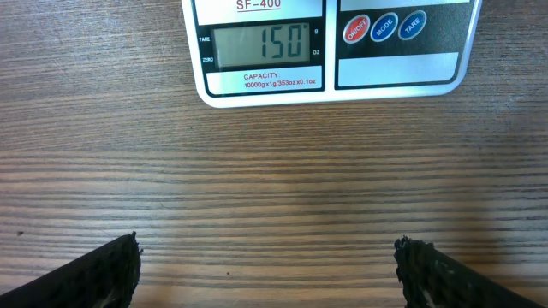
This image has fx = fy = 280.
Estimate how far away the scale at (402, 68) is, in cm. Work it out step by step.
Real size ~ 15.3 cm
Opposite edges: (190, 53), (469, 53)
Size in pixels = 469 - 190 = 279 px
Depth = focal length * real size / size in pixels = 280 * 15.3 / 279 = 15.4 cm
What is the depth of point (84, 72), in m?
0.174
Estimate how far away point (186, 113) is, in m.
0.181
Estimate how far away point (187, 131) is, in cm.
18.5
